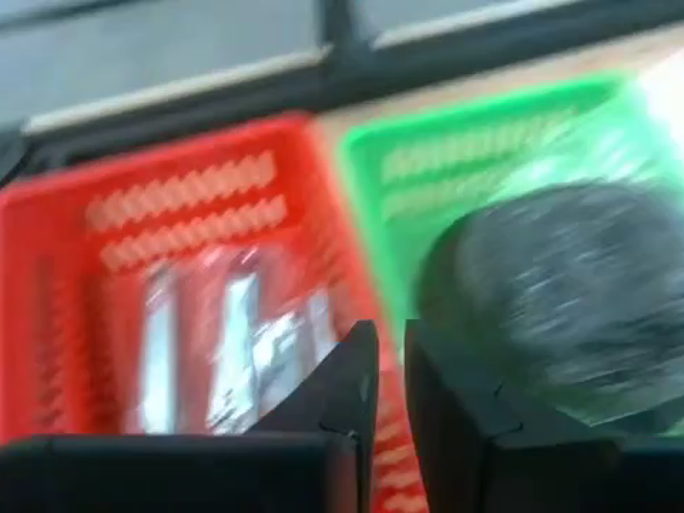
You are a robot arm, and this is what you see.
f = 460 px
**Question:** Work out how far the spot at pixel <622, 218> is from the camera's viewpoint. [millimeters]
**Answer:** about 153 mm

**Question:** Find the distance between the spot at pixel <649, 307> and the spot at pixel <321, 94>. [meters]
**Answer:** about 0.167 m

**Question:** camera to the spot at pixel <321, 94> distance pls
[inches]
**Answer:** about 8.9 in

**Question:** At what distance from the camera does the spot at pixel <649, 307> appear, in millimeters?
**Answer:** about 142 mm

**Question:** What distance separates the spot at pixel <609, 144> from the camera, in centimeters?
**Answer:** about 16.6 cm

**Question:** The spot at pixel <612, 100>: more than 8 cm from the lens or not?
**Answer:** yep

